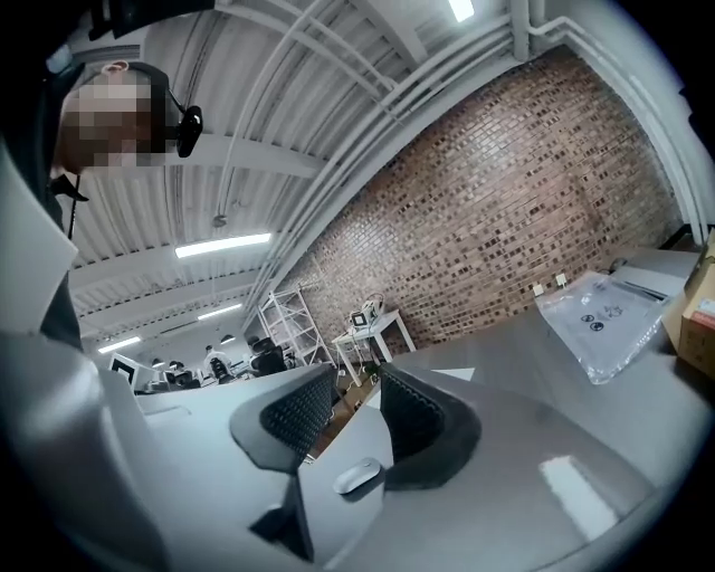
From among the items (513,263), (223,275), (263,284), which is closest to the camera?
(513,263)

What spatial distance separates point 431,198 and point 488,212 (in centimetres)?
59.7

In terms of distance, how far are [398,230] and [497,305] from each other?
1372mm

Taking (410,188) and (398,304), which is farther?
(398,304)

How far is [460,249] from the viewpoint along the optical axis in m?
1.552

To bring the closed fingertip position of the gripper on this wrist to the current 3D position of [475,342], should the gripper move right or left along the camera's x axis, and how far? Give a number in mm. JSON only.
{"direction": "right", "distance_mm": 451}

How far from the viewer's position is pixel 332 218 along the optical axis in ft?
8.214

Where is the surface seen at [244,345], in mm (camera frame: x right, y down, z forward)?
(-3642, 2005, 4650)

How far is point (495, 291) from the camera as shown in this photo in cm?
141.8

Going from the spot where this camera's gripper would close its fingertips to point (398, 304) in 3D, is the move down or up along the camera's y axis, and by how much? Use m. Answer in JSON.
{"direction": "down", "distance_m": 0.221}

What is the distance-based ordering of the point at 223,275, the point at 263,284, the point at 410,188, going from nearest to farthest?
the point at 410,188, the point at 223,275, the point at 263,284

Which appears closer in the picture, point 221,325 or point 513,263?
point 513,263

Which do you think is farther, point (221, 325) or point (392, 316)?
point (221, 325)

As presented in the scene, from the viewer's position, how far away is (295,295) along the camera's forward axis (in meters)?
3.703

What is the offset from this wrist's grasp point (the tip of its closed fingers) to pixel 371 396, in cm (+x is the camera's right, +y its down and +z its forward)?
(6.0, 37.1, 45.8)

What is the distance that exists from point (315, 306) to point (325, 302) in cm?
38.0

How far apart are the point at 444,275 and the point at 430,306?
411 millimetres

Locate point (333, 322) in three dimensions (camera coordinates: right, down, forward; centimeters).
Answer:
(-45.0, 73.0, 310.5)

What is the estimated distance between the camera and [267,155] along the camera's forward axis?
4.468 feet

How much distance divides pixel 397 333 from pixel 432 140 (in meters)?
2.398

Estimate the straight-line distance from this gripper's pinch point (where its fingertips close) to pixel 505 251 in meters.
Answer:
1.876

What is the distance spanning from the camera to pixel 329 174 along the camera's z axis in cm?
202.8

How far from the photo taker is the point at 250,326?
497.6cm

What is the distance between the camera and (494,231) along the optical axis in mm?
1312

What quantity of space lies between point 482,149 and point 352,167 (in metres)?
1.437

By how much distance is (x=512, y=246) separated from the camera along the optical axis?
1.235 meters

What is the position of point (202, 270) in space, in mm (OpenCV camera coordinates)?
(-3235, -264, 2795)
